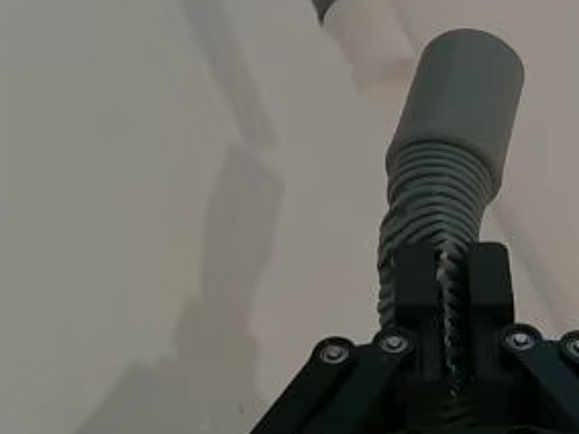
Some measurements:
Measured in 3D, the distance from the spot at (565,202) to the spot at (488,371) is 40.6 cm.
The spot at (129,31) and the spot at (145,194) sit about 7.6 cm from each other.
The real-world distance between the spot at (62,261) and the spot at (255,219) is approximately 8.7 cm.
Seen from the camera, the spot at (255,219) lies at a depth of 32.3 cm.
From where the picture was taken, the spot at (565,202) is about 52.3 cm away.
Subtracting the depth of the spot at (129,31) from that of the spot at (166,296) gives -5.1 cm.
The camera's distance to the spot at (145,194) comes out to 29.0 cm.
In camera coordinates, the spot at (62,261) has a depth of 25.6 cm.
